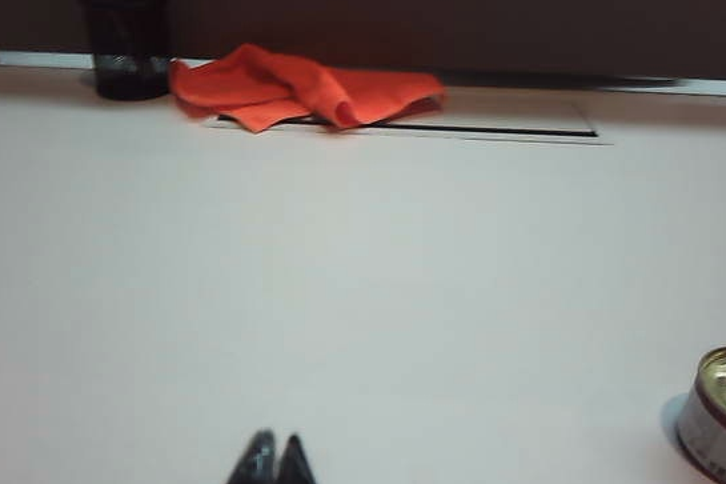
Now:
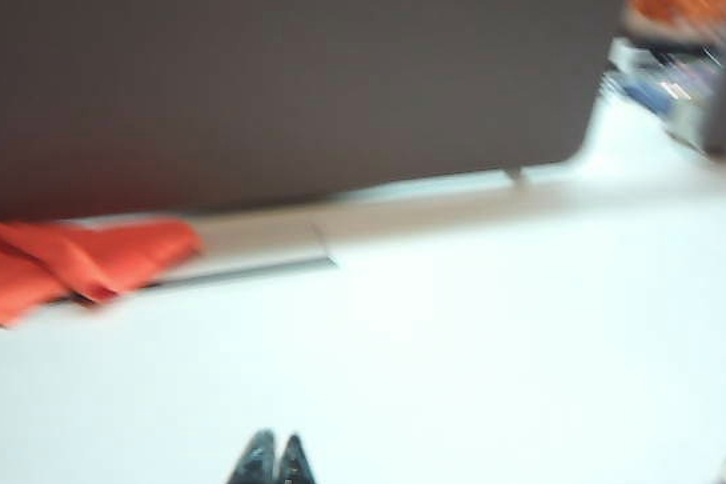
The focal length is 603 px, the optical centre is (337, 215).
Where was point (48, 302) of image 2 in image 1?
[296, 122]
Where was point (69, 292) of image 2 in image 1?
[316, 117]
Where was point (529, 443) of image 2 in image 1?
out of view
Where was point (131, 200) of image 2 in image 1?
[384, 50]
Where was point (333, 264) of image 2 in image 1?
[600, 138]
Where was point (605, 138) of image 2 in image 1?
out of view
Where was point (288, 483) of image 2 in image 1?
on the gripper
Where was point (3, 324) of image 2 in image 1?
[254, 131]
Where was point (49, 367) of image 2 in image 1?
[292, 166]
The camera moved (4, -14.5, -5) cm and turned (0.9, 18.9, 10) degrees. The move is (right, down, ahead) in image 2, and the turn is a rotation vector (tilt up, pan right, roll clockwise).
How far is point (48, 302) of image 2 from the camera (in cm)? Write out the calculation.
Match in image 1: (296, 122)
Lens distortion: small
Without the rotation = (296, 122) rotated by (-0.9, -18.9, -10) degrees = (68, 152)
Disparity in y = 152 - 302 = -150 px
Pixels from centre = 152 - 215 = -63 px
Depth = (focal length × move down - pixels from centre × move ahead) / disparity = (603 × (-14.5) - (-63) × (-5)) / (-150) = (-8743.5 - 315) / (-150) = -9058.5 / (-150) = 60.4 cm
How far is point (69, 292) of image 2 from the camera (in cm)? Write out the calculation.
Match in image 1: (316, 117)
Lens distortion: small
Without the rotation = (316, 117) rotated by (-0.9, -18.9, -10) degrees = (90, 144)
Disparity in y = 144 - 292 = -148 px
Pixels from centre = 144 - 215 = -71 px
Depth = (focal length × move down - pixels from centre × move ahead) / disparity = (603 × (-14.5) - (-71) × (-5)) / (-148) = (-8743.5 - 355) / (-148) = -9098.5 / (-148) = 61.5 cm
